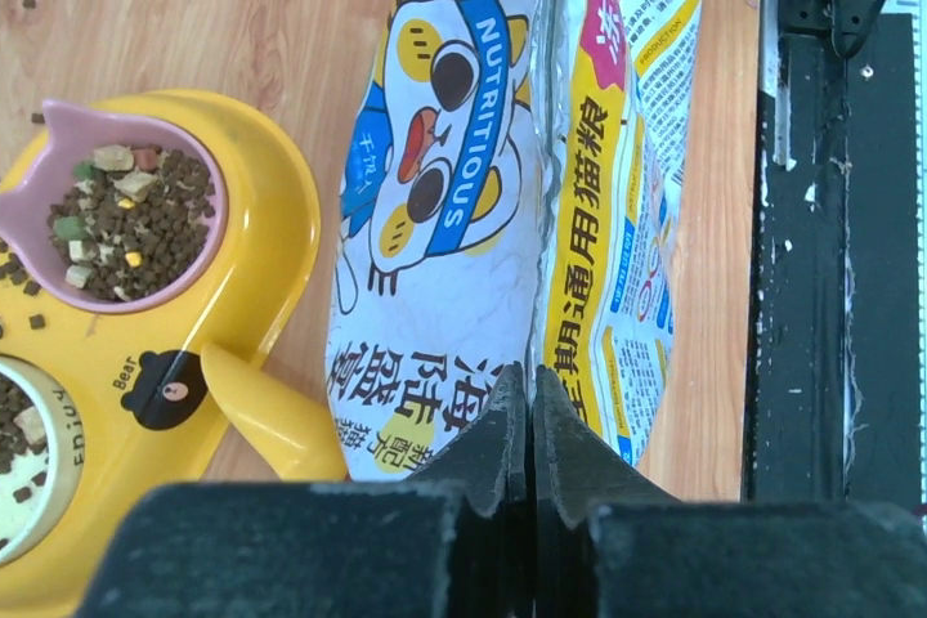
[request] For the next grasp on the pink bowl at <84, 129>, shift left or shift right?
[reply] Left, no doubt.
[request] Is the white printed foil bag at <440, 241> left or right of the gripper, and by how much?
[reply] Something like 0.032 m to the left.
[request] Which direction, left or right, aligns the end effector with the pet food at <130, 231>?
[reply] Left.
[request] What's the distance from my viewpoint to the pink bowl at <84, 129>?
[reply] Around 0.348 m.
